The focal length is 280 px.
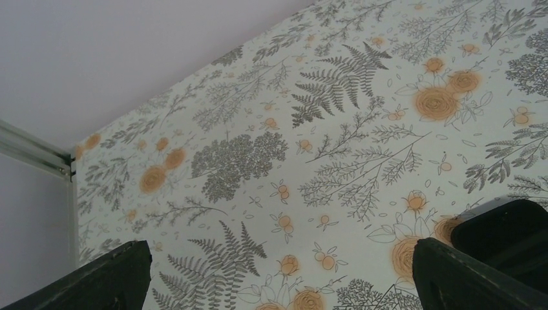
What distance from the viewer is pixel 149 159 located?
1.309ft

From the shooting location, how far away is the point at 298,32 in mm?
428

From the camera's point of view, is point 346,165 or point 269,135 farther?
point 269,135

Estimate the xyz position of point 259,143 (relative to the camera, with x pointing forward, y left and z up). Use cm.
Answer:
(35.5, 2.0, 1.3)

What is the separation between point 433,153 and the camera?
28.6 centimetres

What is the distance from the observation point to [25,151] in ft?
1.382

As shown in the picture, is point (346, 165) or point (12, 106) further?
point (12, 106)

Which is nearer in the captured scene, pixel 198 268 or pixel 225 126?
pixel 198 268

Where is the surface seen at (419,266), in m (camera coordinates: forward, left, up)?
(0.090, -0.047, -0.036)

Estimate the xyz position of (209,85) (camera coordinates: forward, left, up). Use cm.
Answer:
(43.3, 10.1, 10.6)

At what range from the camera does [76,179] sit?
0.443 meters

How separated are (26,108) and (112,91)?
0.115 metres

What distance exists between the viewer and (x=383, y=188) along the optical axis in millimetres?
285

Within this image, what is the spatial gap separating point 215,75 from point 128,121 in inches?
6.35

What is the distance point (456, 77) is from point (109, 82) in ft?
1.544

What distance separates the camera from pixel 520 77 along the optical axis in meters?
0.295

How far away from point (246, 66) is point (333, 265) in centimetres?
30.6

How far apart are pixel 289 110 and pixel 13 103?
1.262 ft

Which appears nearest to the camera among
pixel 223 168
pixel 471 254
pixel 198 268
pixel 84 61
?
pixel 471 254

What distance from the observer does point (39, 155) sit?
0.438 metres

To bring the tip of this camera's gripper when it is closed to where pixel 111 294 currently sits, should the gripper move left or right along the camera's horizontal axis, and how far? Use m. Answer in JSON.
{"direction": "left", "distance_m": 0.047}

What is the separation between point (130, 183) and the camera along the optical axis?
15.29 inches

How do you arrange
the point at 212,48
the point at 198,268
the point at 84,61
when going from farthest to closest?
the point at 212,48, the point at 84,61, the point at 198,268

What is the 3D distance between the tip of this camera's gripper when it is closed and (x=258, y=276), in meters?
0.208

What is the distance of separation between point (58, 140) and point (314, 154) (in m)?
0.424

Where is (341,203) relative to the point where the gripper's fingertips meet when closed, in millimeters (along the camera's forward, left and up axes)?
(196, -67, -17)

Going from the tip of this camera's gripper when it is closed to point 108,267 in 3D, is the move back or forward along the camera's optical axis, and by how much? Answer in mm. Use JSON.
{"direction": "back", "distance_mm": 21}
